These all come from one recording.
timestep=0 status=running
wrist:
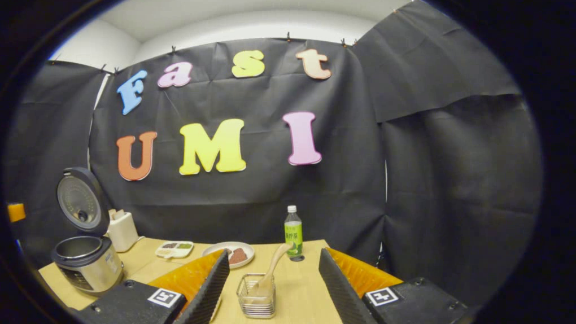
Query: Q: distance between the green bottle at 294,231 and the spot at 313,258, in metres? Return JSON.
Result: {"answer_m": 0.14}
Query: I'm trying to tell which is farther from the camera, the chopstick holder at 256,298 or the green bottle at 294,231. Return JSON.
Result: {"answer": "green bottle"}
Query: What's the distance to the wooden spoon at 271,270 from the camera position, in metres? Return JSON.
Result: {"answer_m": 0.35}
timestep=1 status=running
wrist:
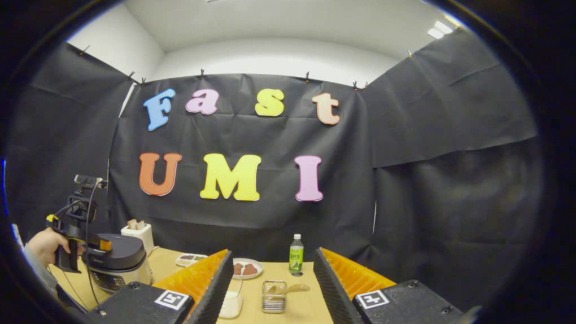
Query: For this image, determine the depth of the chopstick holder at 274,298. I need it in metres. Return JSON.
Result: {"answer_m": 0.38}
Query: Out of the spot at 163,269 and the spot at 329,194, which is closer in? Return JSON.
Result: {"answer": "spot at 163,269"}
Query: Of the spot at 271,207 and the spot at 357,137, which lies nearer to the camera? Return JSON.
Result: {"answer": "spot at 271,207"}
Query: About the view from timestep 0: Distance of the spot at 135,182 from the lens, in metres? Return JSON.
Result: {"answer_m": 0.76}
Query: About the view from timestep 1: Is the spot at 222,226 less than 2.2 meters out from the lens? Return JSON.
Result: {"answer": true}
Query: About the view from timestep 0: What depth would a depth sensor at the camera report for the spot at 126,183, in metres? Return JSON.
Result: {"answer_m": 0.75}
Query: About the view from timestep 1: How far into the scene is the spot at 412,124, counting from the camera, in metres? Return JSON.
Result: {"answer_m": 0.86}
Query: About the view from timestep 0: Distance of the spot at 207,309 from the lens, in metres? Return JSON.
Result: {"answer_m": 0.06}
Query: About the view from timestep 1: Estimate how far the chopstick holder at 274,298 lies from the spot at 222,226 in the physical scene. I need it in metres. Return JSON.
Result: {"answer_m": 0.66}
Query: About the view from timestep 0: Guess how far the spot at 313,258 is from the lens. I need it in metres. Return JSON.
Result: {"answer_m": 0.56}
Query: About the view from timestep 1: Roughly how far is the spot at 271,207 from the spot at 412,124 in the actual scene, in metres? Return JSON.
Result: {"answer_m": 1.01}
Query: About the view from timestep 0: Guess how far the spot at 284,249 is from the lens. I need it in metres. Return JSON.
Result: {"answer_m": 0.38}
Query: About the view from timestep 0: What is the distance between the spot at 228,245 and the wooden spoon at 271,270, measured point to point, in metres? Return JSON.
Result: {"answer_m": 0.38}
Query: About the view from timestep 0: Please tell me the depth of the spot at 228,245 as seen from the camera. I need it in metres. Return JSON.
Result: {"answer_m": 0.65}
